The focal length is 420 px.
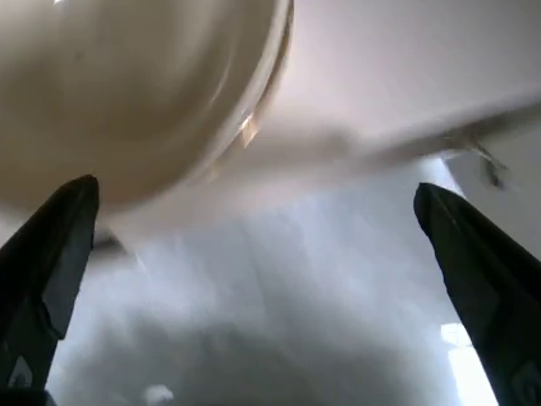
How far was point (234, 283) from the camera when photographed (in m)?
0.642

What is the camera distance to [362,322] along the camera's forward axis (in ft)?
2.014

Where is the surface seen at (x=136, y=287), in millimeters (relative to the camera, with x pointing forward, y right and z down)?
(663, -218, 137)

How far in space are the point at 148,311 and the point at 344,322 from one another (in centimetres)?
30.4

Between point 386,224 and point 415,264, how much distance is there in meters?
0.066

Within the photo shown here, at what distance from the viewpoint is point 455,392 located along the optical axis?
1.947 feet

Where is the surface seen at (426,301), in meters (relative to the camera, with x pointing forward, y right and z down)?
(0.602, 0.213, 0.136)

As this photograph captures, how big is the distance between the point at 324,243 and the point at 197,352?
26.1 cm

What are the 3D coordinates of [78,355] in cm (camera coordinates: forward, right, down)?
(67.6, -32.3, 25.7)

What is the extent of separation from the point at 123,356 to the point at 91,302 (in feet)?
0.338

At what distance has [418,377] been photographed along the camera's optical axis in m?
0.601

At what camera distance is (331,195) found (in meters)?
0.623

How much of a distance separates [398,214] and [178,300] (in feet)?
1.163

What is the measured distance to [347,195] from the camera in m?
0.619

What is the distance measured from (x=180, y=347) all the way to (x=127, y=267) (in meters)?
0.155

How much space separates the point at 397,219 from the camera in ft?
1.997

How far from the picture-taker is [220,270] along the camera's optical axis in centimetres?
64.5

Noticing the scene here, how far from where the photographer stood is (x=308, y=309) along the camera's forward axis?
62.6 centimetres
